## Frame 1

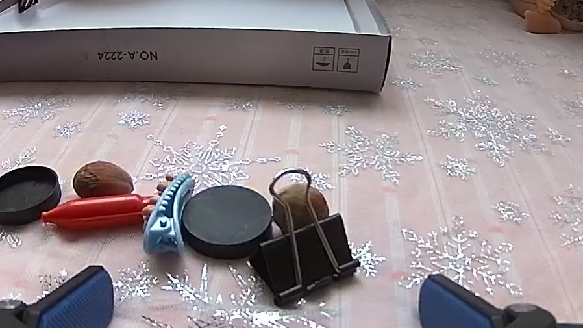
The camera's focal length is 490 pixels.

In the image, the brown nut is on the left.
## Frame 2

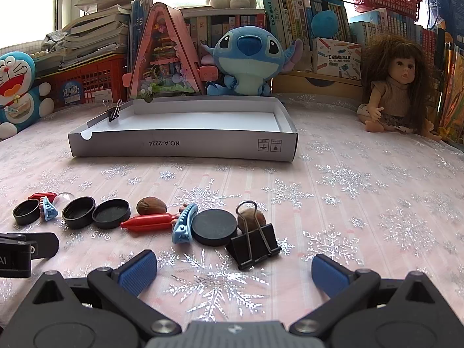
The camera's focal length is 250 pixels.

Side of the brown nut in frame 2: left.
